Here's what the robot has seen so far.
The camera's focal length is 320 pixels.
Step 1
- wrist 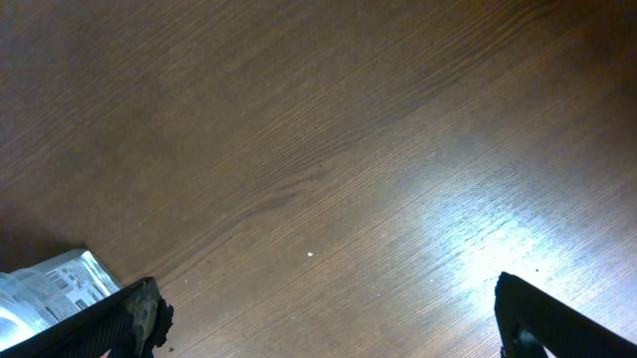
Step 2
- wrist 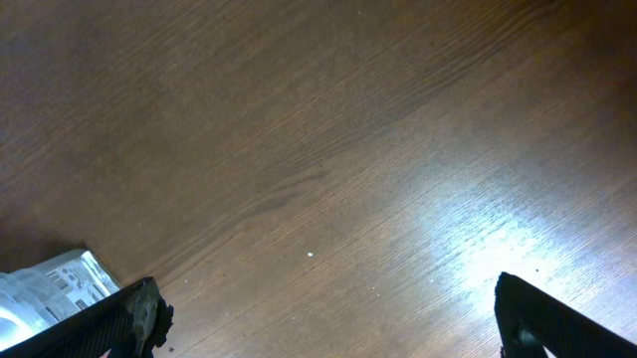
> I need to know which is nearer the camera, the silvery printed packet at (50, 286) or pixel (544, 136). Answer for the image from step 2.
the silvery printed packet at (50, 286)
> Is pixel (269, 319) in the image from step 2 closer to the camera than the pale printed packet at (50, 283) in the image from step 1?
no
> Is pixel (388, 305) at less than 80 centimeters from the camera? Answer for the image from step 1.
yes
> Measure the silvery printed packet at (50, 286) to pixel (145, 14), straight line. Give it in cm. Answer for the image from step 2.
about 25.1 centimeters
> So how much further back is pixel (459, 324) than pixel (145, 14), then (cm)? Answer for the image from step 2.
about 5.2 centimeters
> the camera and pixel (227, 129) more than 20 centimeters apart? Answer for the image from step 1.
yes
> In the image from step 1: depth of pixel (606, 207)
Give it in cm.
about 34.3 centimeters
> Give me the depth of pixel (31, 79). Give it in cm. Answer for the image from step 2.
about 30.3 centimeters
